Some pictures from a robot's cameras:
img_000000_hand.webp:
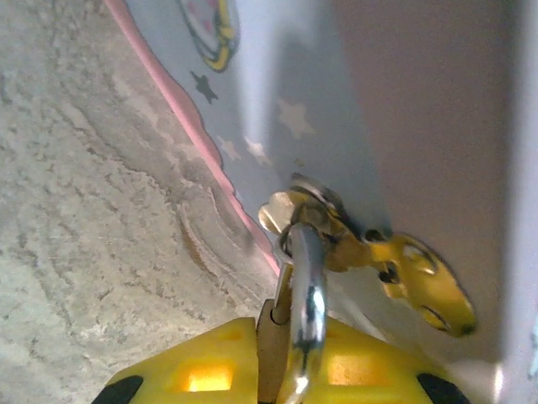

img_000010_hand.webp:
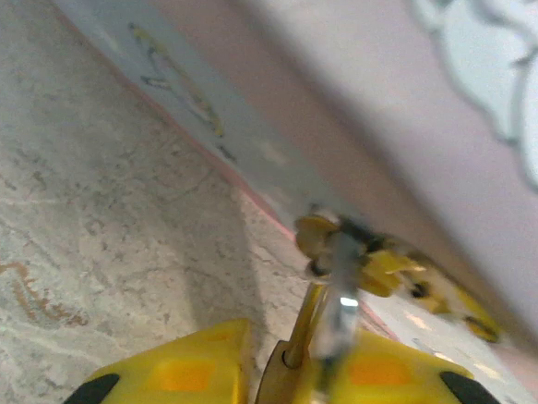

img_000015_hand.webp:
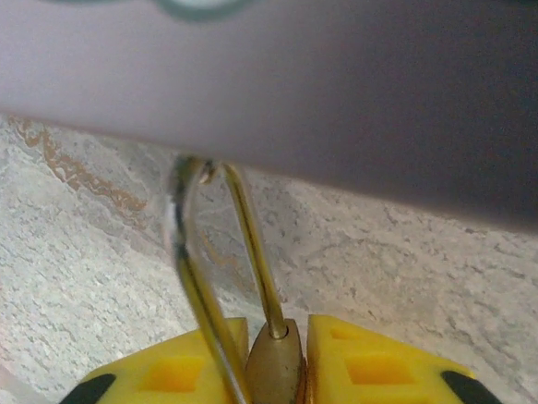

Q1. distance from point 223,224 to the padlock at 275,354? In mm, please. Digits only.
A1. 40

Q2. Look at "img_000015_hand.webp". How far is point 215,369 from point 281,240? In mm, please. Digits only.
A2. 43

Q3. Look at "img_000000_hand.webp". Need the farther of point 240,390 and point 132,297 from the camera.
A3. point 132,297

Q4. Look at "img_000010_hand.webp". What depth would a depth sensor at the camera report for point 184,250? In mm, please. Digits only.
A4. 96

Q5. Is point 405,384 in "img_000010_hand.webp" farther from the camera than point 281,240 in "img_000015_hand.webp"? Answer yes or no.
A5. No

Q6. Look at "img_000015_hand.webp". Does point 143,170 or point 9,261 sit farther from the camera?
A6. point 9,261

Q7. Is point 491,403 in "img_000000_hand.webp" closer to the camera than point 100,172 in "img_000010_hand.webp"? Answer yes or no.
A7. Yes

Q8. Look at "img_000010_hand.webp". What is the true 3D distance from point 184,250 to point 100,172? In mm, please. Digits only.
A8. 29

